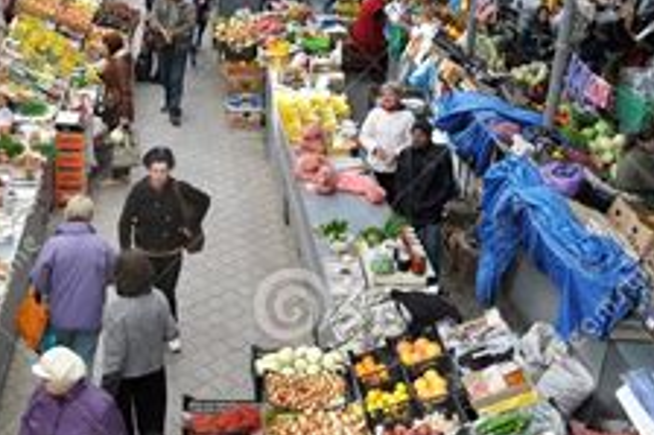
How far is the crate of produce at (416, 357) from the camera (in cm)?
780.9
